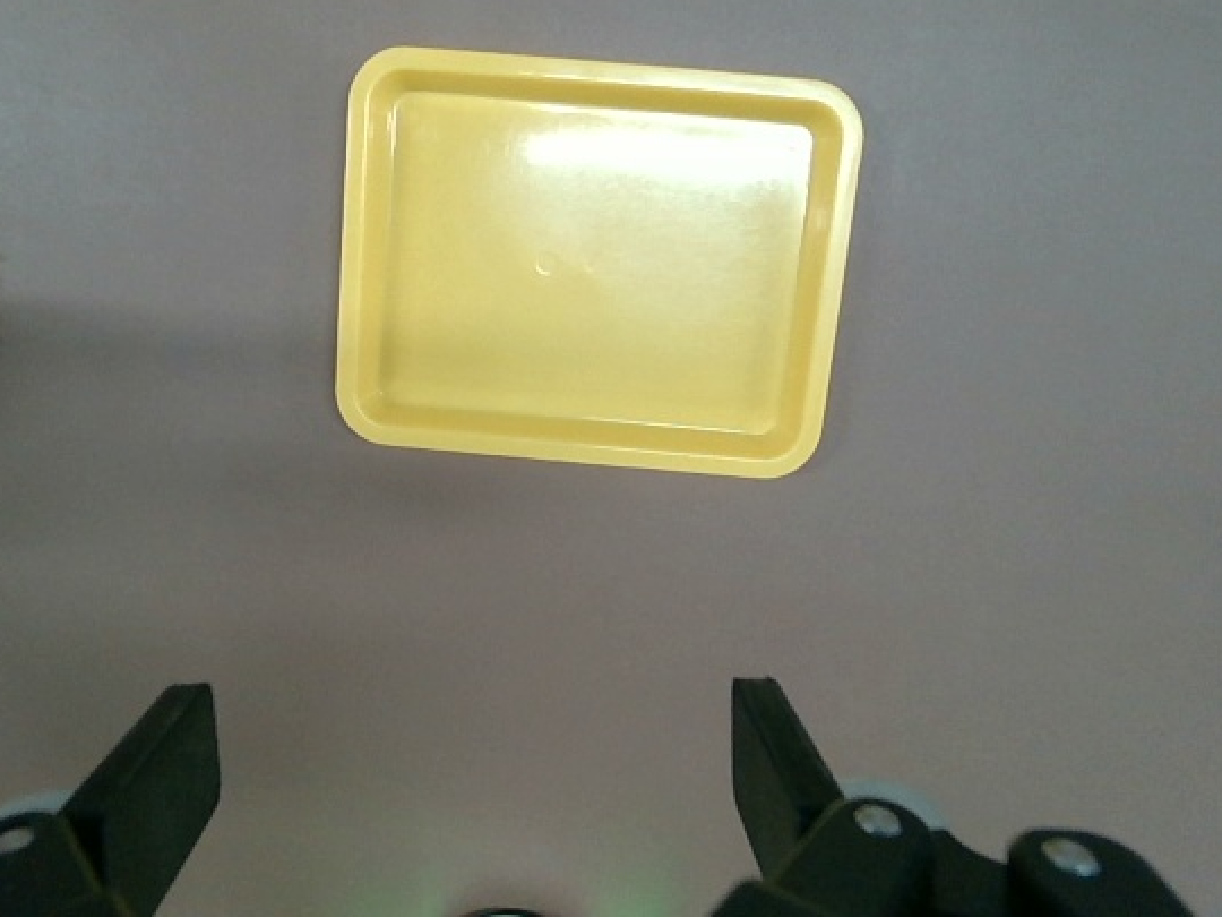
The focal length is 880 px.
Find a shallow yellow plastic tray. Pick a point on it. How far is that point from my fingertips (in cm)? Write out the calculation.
Where the fingertips would meet: at (474, 696), depth ~ 16.4 cm
Shallow yellow plastic tray: at (596, 250), depth ~ 60.5 cm
Forward = object depth - fingertip depth = 60.5 - 16.4 = 44.1 cm
Right of the fingertips ~ 5.5 cm
Down from the fingertips ~ -14.7 cm
Total distance = sqrt(forward**2 + right**2 + down**2) = sqrt(44.1**2 + 5.5**2 + (-14.7)**2) = 46.8 cm
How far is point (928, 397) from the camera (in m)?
0.609
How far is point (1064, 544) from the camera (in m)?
0.623
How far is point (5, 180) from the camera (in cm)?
61.4
